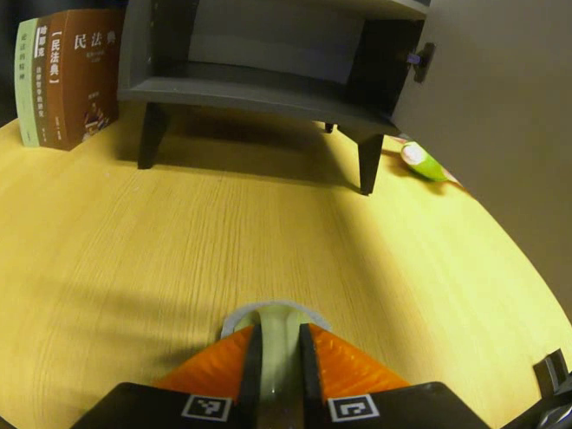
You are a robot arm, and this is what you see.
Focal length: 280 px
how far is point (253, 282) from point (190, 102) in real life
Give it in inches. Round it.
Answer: 9
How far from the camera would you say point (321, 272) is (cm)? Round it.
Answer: 28
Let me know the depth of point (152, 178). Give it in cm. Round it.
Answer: 34
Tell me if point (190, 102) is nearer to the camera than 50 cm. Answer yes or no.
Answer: yes
